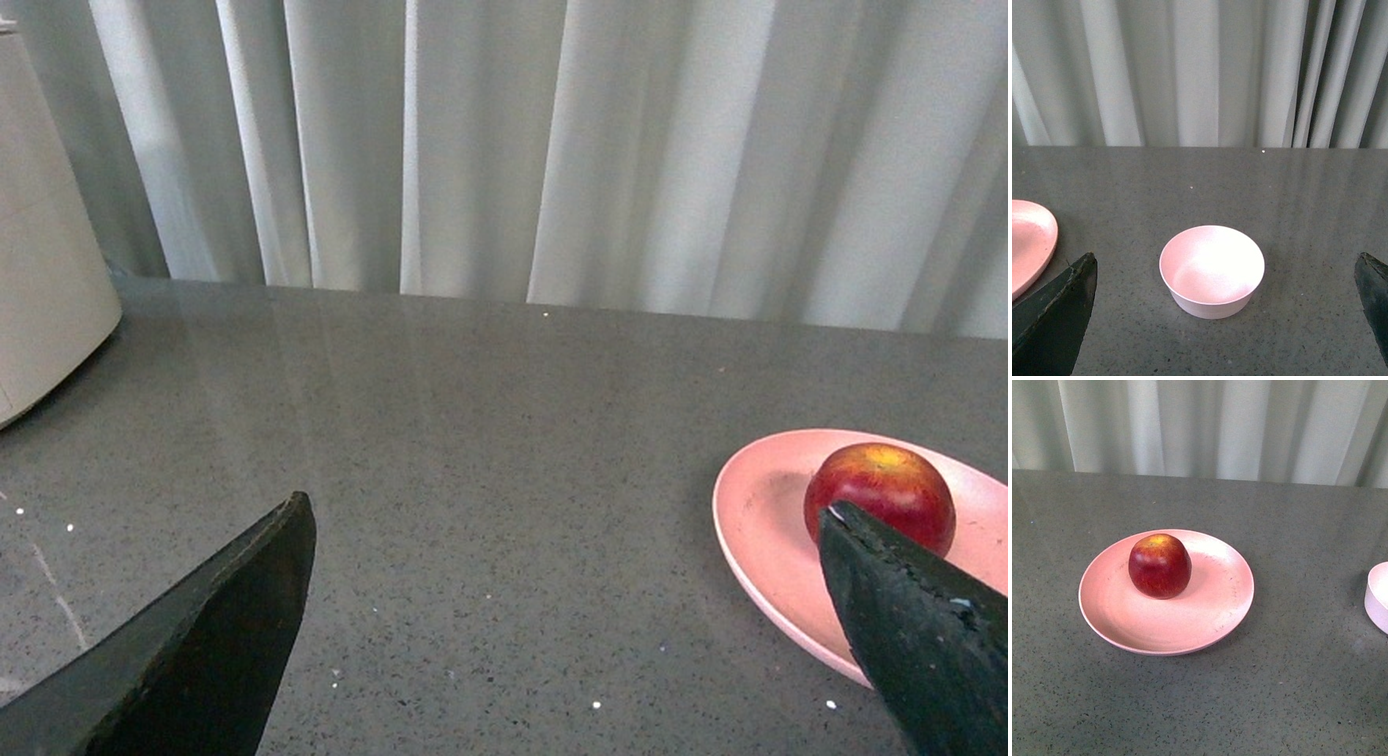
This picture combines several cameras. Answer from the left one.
**Question:** How far is the apple at (882, 489) laterally from where the fingertips are?
1: left 214 millimeters
2: right 214 millimeters
**Answer:** 2

**Question:** How far ahead along the tool axis is the apple at (882, 489) from the TCP?
1: 112 millimeters
2: 208 millimeters
3: 60 millimeters
**Answer:** 2

